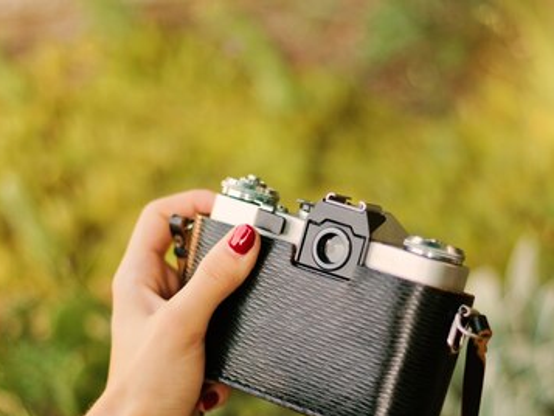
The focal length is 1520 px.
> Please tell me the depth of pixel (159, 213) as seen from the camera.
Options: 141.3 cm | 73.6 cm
73.6 cm
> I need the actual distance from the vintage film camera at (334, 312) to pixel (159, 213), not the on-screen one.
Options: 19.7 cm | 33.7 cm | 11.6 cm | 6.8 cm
11.6 cm
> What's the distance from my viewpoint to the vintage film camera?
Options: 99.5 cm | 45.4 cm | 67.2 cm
67.2 cm
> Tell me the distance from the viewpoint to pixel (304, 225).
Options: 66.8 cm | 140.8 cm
66.8 cm
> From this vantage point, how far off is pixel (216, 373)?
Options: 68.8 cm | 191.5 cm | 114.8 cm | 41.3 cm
68.8 cm
